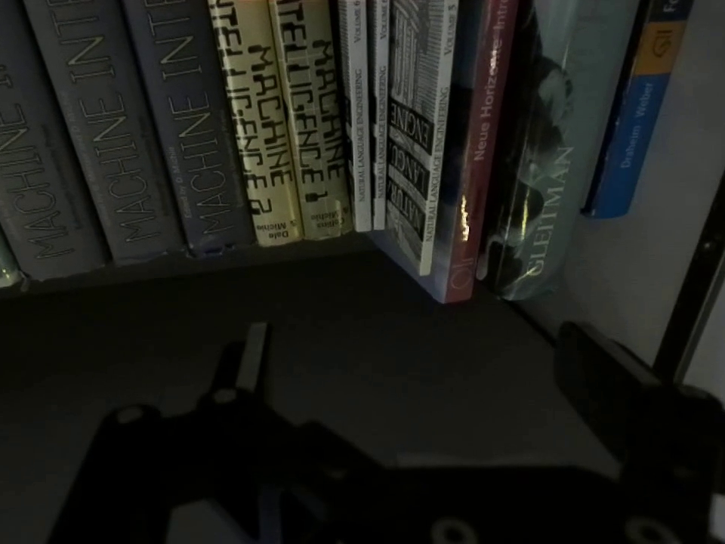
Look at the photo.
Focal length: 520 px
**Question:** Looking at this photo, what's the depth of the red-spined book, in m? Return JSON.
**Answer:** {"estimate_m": 0.248}

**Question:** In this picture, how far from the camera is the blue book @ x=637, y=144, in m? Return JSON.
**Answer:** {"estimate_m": 0.286}

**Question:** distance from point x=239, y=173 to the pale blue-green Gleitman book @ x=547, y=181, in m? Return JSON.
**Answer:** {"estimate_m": 0.155}

